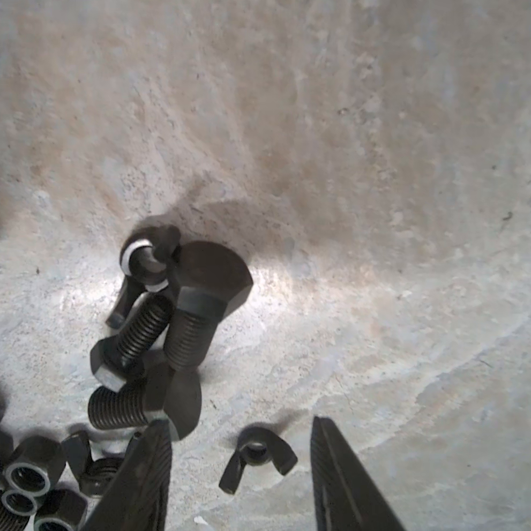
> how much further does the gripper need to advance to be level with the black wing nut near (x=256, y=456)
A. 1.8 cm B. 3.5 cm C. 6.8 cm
B
